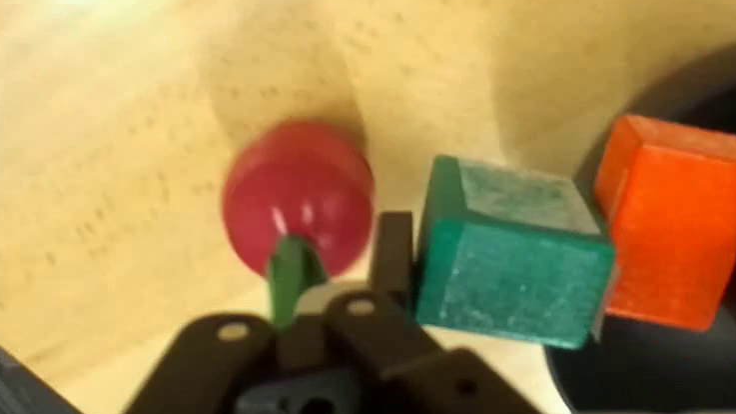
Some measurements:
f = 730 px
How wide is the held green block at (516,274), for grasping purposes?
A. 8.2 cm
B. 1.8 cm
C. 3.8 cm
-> C
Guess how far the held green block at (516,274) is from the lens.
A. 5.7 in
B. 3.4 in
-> A
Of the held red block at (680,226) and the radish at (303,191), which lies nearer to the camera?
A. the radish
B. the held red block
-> B
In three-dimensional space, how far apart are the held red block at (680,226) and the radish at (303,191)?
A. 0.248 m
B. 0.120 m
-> B
